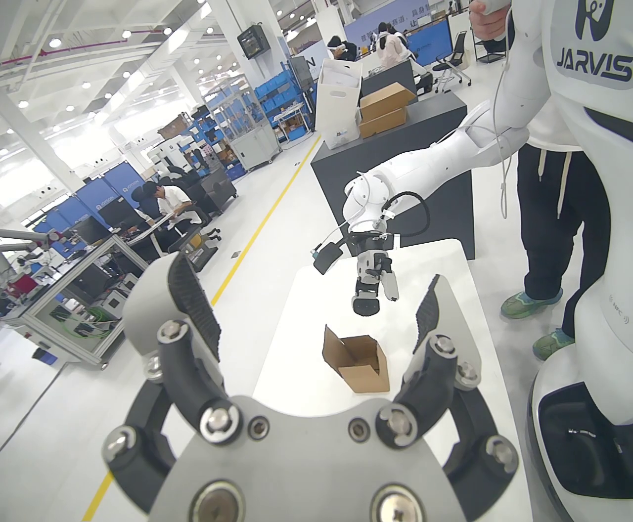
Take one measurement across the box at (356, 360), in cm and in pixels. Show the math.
Real span ≈ 11.6 cm
Edges: (350, 387), (362, 336)
Span in pixels = √((362 - 350)² + (387 - 336)²) = 52 px
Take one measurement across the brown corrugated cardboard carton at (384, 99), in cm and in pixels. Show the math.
Real span ≈ 22.2 cm
Edges: (360, 110), (409, 90)
Span in pixels = √((409 - 360)² + (110 - 90)²) = 53 px
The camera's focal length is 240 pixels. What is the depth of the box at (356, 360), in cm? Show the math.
Depth = focal length · real span / span in pixels = 240 · 11.6 / 52 = 53.5 cm
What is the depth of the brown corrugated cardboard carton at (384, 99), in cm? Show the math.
Depth = focal length · real span / span in pixels = 240 · 22.2 / 53 = 100.5 cm
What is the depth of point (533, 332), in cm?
101.6
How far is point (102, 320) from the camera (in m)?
2.593
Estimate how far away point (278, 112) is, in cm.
643.7
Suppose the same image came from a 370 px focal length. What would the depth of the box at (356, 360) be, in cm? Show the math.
Depth = focal length · real span / span in pixels = 370 · 11.6 / 52 = 82.5 cm
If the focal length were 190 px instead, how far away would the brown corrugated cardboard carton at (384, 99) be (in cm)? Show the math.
Depth = focal length · real span / span in pixels = 190 · 22.2 / 53 = 79.6 cm
